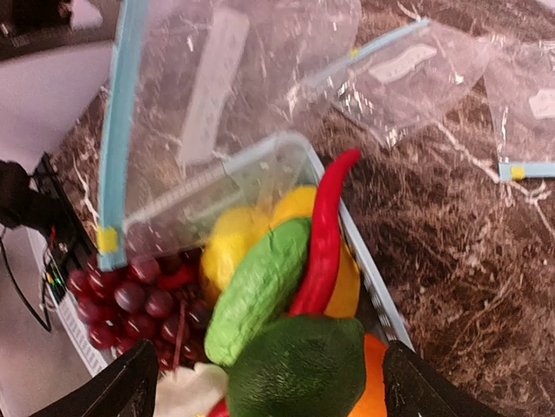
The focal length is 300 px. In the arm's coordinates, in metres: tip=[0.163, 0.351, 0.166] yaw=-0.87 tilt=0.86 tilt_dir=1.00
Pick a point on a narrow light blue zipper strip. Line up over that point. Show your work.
Narrow light blue zipper strip: pixel (126, 54)
Where the gripper would land: (291, 352)
Gap right in the picture: about -0.044 m
Gap up in the picture: about 0.109 m
Picture right, in the arm's axes = (cos(yaw), sin(yaw)) = (cos(-0.87), sin(-0.87)) = (0.645, -0.764)
Picture up, in the arm's axes = (-sin(yaw), cos(yaw)) = (0.764, 0.645)
Move = gap right * picture right + gap up * picture up = -0.044 * (0.645, -0.764) + 0.109 * (0.764, 0.645) = (0.055, 0.104) m
Goal = tip + move = (0.163, 0.351) + (0.055, 0.104) = (0.218, 0.455) m
Length of the move = sqrt(0.055^2 + 0.104^2) = 0.118 m
Lined up already (within 0.02 m)? 0.118 >= 0.02, so no
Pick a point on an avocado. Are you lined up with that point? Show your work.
Avocado: pixel (301, 368)
Where the gripper would land: (291, 352)
Gap right in the picture: about 0.005 m
Gap up in the picture: about -0.008 m
Picture right, in the arm's axes = (cos(yaw), sin(yaw)) = (cos(-0.87), sin(-0.87)) = (0.645, -0.764)
Picture up, in the arm's axes = (-sin(yaw), cos(yaw)) = (0.764, 0.645)
Move = gap right * picture right + gap up * picture up = 0.005 * (0.645, -0.764) + (-0.008) * (0.764, 0.645) = (-0.003, -0.009) m
Goal = tip + move = (0.163, 0.351) + (-0.003, -0.009) = (0.160, 0.342) m
Length of the move = sqrt((-0.003)^2 + (-0.009)^2) = 0.009 m
Lined up (within 0.02 m)? 0.009 < 0.02, so yes
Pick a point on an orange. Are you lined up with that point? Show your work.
Orange: pixel (376, 400)
Where the gripper would land: (291, 352)
Gap right in the picture: about 0.038 m
Gap up in the picture: about -0.041 m
Picture right, in the arm's axes = (cos(yaw), sin(yaw)) = (cos(-0.87), sin(-0.87)) = (0.645, -0.764)
Picture up, in the arm's axes = (-sin(yaw), cos(yaw)) = (0.764, 0.645)
Move = gap right * picture right + gap up * picture up = 0.038 * (0.645, -0.764) + (-0.041) * (0.764, 0.645) = (-0.007, -0.055) m
Goal = tip + move = (0.163, 0.351) + (-0.007, -0.055) = (0.156, 0.296) m
Length of the move = sqrt((-0.007)^2 + (-0.055)^2) = 0.055 m
Lined up (within 0.02 m)? 0.055 >= 0.02, so no
